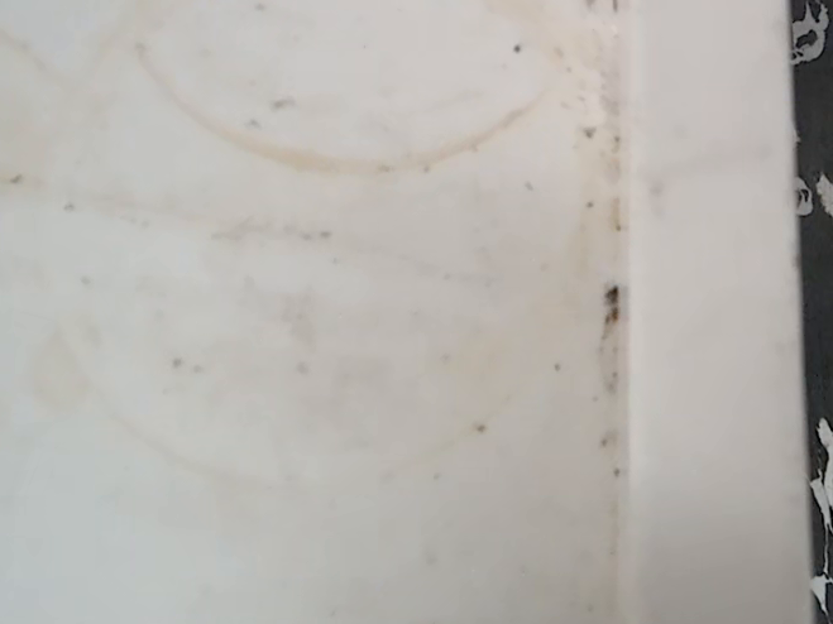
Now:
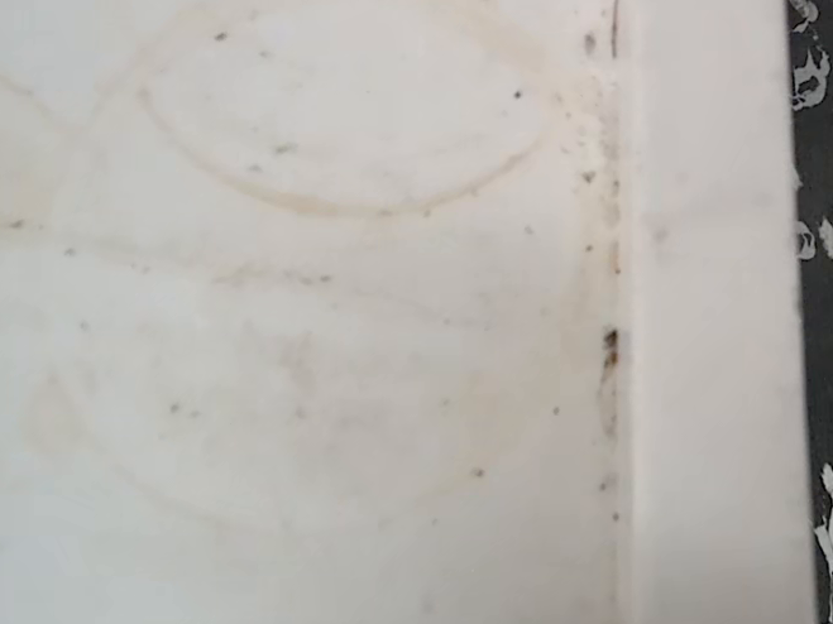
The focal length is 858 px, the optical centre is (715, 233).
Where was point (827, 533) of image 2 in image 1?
[822, 487]
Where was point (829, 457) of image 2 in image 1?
[825, 412]
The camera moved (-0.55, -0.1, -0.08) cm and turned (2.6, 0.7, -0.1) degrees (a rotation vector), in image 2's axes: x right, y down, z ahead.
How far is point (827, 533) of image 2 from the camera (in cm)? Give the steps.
Match in image 1: (822, 487)
Lens distortion: small, but non-square pixels can throw off triangulation
Estimated depth ≈ 33.9 cm
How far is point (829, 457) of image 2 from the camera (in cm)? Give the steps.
Match in image 1: (825, 412)
Lens distortion: small, but non-square pixels can throw off triangulation
Estimated depth ≈ 34.7 cm
